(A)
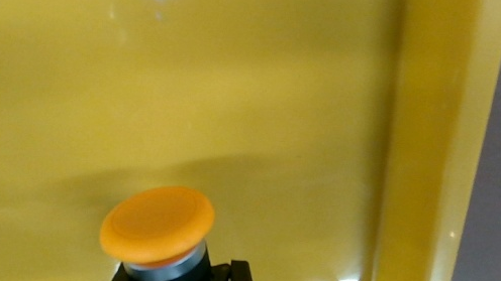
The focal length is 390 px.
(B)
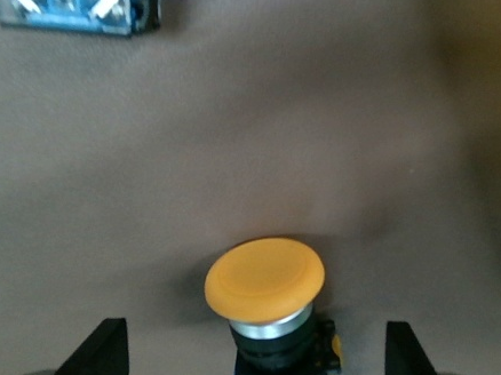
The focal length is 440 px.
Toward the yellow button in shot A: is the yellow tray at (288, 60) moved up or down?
Down

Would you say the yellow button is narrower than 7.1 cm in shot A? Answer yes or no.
Yes

